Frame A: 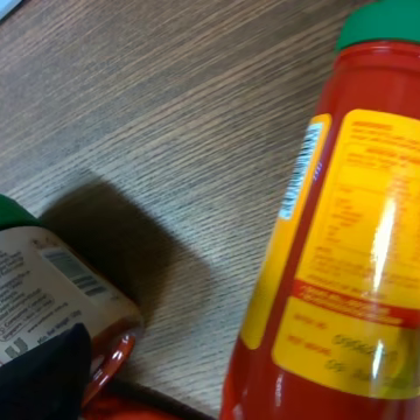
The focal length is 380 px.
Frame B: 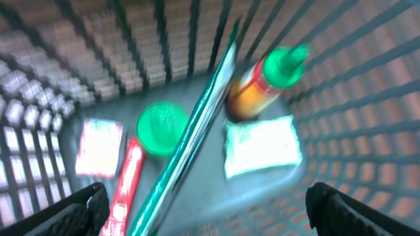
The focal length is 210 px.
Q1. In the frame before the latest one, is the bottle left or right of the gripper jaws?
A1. right

